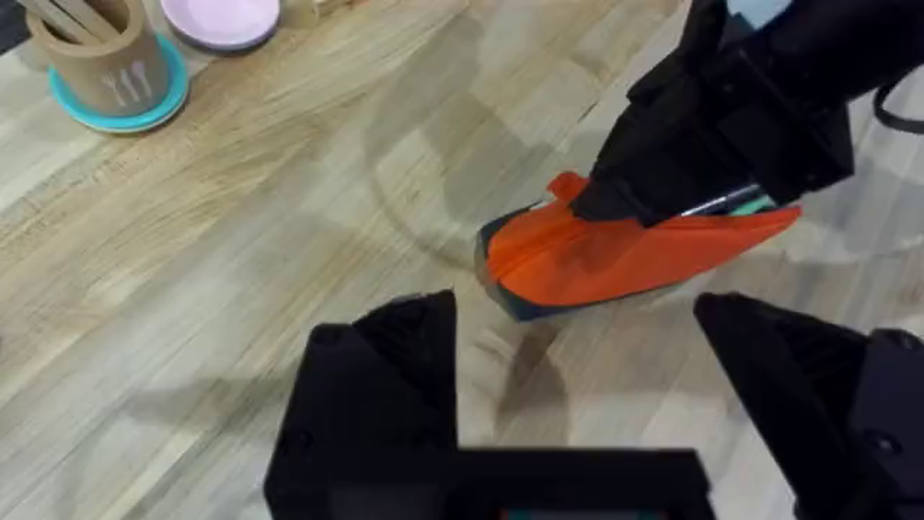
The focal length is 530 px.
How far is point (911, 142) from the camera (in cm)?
54.1
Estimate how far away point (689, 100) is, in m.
0.209
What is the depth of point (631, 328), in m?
0.399
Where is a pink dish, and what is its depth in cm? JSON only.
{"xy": [228, 23], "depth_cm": 37.9}
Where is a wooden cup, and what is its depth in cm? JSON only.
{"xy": [113, 72], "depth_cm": 30.4}
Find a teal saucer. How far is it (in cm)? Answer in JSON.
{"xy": [107, 123], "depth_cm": 33.4}
